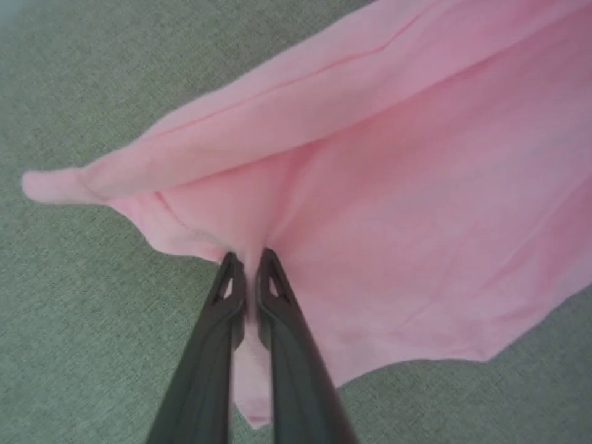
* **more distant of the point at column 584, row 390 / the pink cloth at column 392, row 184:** The point at column 584, row 390
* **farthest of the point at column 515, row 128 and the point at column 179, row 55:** The point at column 179, row 55
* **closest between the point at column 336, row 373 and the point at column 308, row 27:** The point at column 336, row 373
